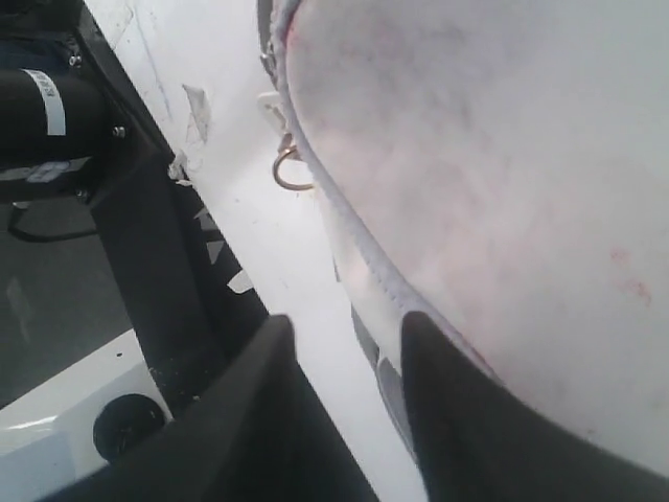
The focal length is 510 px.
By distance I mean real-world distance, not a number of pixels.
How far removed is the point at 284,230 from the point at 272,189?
2.7 centimetres

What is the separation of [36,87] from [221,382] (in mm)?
325

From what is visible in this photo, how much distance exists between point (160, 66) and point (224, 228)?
12.8cm

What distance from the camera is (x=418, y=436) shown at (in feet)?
0.335

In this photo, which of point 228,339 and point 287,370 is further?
point 228,339

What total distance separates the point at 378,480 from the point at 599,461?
262mm

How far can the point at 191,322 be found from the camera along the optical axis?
0.381 metres

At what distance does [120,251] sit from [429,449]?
377 mm

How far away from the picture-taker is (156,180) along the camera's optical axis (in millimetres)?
384

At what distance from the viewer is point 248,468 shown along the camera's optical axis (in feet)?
0.234

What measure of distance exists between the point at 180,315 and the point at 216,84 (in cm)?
17.1

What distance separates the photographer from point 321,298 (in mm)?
308

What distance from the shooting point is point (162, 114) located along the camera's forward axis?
0.374 m

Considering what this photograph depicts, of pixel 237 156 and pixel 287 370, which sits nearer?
pixel 287 370

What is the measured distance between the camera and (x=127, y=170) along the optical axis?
39.7cm

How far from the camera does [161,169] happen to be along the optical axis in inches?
14.93

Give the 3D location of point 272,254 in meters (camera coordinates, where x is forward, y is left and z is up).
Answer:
(0.328, 0.039, -0.017)

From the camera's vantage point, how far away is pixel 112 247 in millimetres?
424

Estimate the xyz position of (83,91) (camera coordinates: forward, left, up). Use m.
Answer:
(0.368, 0.177, 0.097)

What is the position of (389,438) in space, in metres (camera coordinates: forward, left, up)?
(0.291, -0.032, -0.118)

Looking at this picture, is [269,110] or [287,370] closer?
[287,370]
